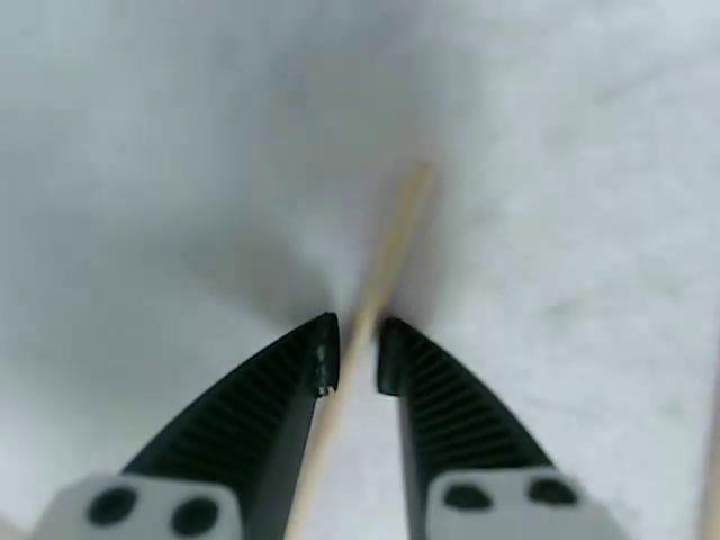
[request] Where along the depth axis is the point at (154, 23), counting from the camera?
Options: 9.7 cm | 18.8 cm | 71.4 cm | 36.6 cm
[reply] 9.7 cm
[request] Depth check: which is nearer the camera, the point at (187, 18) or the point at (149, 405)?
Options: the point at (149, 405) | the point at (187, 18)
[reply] the point at (187, 18)
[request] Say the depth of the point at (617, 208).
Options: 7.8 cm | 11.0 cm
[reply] 11.0 cm
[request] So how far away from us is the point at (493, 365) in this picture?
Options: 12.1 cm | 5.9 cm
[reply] 12.1 cm
